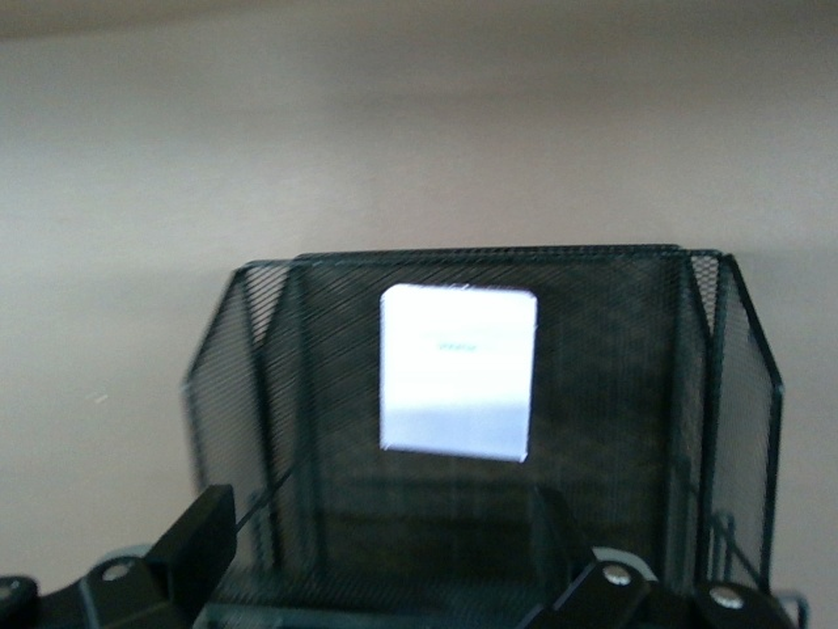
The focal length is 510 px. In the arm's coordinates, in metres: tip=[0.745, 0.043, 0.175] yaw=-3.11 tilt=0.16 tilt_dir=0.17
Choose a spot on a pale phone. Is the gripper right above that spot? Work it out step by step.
Pale phone: pixel (458, 372)
Going straight down, the gripper lands at: (427, 409)
Error right in the image: about 0.016 m
Error up in the image: about 0.020 m
Image right, in the arm's axes = (cos(yaw), sin(yaw)) = (cos(-3.11), sin(-3.11)) = (-1.000, -0.032)
Image up, in the arm's axes = (-sin(yaw), cos(yaw)) = (0.032, -1.000)
Move = error right * image right + error up * image up = 0.016 * (-1.000, -0.032) + 0.020 * (0.032, -1.000) = (-0.015, -0.021) m
Target = tip + move = (0.745, 0.043) + (-0.015, -0.021) = (0.730, 0.022) m
Length of the move = sqrt((-0.015)^2 + (-0.021)^2) = 0.026 m
Lined up (within 0.02 m)? 0.026 >= 0.02, so no
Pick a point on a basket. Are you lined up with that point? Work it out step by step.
Basket: pixel (629, 393)
Going straight down, the gripper lands at: (427, 409)
Error right in the image: about 0.118 m
Error up in the image: about -0.013 m (as if seen from straight overhead; perspective puts the point's pixel above the landing spot)
Image right, in the arm's axes = (cos(yaw), sin(yaw)) = (cos(-3.11), sin(-3.11)) = (-1.000, -0.032)
Image up, in the arm's axes = (-sin(yaw), cos(yaw)) = (0.032, -1.000)
Move = error right * image right + error up * image up = 0.118 * (-1.000, -0.032) + (-0.013) * (0.032, -1.000) = (-0.118, 0.009) m
Target = tip + move = (0.745, 0.043) + (-0.118, 0.009) = (0.627, 0.052) m
Length of the move = sqrt((-0.118)^2 + 0.009^2) = 0.118 m
Lined up (within 0.02 m)? 0.118 >= 0.02, so no
